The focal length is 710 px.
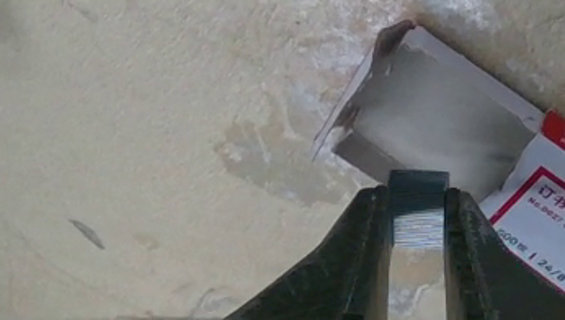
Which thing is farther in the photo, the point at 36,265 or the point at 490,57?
the point at 36,265

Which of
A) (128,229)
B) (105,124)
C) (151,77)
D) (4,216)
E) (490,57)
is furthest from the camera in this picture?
(4,216)

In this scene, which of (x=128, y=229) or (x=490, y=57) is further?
(x=128, y=229)

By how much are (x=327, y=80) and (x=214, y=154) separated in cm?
4.9

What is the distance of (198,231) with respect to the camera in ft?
0.765

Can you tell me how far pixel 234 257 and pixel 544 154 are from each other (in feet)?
0.386

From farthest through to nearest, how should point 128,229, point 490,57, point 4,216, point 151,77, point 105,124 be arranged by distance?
point 4,216
point 128,229
point 105,124
point 151,77
point 490,57

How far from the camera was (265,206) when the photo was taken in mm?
211

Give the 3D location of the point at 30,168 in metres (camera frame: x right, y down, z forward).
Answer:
(-0.082, 0.002, 0.258)

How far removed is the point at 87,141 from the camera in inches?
9.23

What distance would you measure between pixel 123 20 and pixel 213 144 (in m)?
0.041

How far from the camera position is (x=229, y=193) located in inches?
8.49

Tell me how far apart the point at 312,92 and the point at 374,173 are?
1.02 inches

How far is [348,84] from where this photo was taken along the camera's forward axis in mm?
169

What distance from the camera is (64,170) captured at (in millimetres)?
249

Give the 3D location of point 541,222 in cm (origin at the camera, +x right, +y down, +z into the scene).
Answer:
(5.7, 1.4, 15.1)

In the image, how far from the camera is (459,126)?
15.3cm

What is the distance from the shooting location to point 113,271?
10.66 inches

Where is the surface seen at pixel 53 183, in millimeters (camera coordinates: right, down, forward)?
(-74, 7, 256)

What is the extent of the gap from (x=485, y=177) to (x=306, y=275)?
0.070 metres

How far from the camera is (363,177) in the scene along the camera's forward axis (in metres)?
0.186

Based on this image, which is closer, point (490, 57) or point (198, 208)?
point (490, 57)
